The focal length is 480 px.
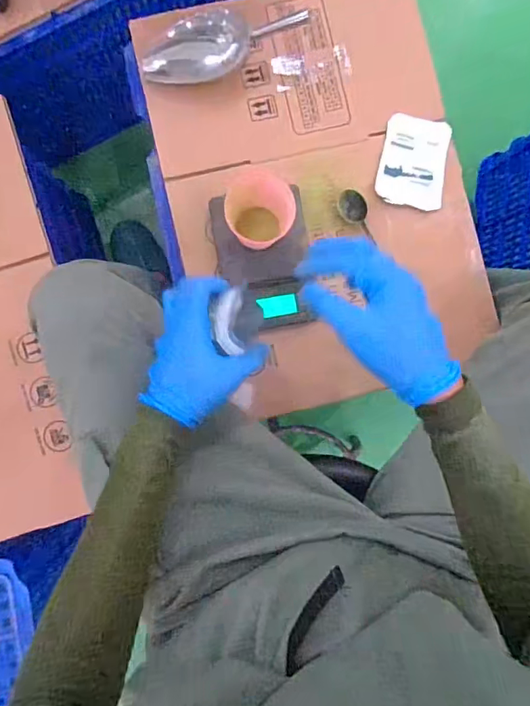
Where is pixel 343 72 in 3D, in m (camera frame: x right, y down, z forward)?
(0.114, -0.409, 0.673)

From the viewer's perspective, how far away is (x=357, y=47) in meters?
0.669

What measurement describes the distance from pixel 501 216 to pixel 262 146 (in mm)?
568

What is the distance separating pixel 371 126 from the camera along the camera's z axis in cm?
67.6

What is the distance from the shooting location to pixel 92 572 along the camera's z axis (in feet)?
1.367

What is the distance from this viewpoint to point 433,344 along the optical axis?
0.391 m

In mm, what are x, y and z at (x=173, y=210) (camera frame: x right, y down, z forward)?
(-130, -204, 666)

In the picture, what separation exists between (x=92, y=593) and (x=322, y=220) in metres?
0.521

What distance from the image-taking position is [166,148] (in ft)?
2.152

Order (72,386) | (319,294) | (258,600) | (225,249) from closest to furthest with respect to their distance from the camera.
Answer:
1. (319,294)
2. (258,600)
3. (72,386)
4. (225,249)

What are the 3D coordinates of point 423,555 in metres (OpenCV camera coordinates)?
(0.161, 0.204, 0.506)

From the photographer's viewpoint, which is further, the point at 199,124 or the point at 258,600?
the point at 199,124

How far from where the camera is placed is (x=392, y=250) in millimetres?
688

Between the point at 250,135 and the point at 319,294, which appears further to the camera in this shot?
the point at 250,135

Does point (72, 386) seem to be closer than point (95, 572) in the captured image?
No

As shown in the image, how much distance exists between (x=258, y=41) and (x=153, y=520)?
638mm

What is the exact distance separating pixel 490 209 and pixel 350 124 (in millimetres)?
476

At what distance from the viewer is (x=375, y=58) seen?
67.6cm

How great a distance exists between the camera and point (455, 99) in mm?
1128

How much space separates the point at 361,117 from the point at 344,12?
15.3 cm

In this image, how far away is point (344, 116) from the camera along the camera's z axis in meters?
0.675

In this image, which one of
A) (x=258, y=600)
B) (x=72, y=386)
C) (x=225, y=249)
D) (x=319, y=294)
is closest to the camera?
(x=319, y=294)

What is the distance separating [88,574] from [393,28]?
786 mm
